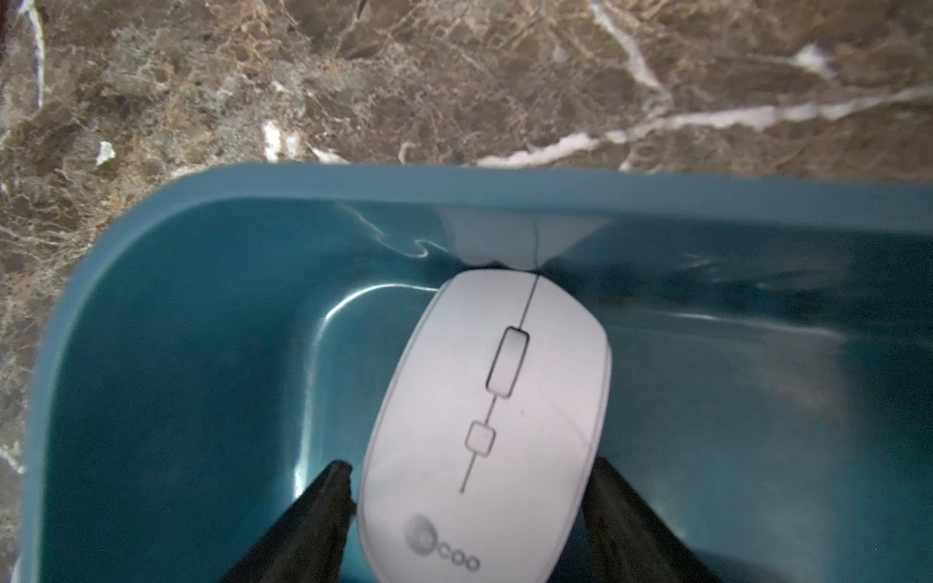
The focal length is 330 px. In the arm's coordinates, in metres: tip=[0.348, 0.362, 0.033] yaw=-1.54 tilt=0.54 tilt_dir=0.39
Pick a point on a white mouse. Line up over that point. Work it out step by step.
White mouse: pixel (485, 419)
Spot straight below the gripper: (465, 479)
Offset right in the picture ≈ 0.009 m
Offset up in the picture ≈ 0.021 m
Picture right, in the arm's axes = (cos(yaw), sin(yaw)) = (cos(-1.54), sin(-1.54)) = (0.031, -1.000)
Picture up, in the arm's axes = (-sin(yaw), cos(yaw)) = (1.000, 0.031)
Move = offset right × picture right + offset up × picture up = 0.009 × (0.031, -1.000) + 0.021 × (1.000, 0.031) = (0.021, -0.008) m
Target = tip + move = (0.348, 0.362) + (0.021, -0.008) = (0.369, 0.354) m
Length of the move = √(0.021² + (-0.008)²) = 0.022 m
Already lined up (within 0.02 m)? 0.022 ≥ 0.02, so no
